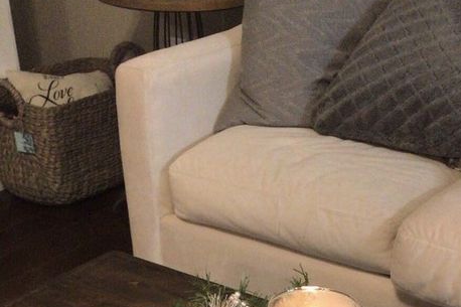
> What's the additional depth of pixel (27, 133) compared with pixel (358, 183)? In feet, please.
3.5 ft
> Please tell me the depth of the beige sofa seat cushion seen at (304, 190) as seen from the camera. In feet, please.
8.5 ft
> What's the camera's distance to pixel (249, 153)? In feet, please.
9.0 ft
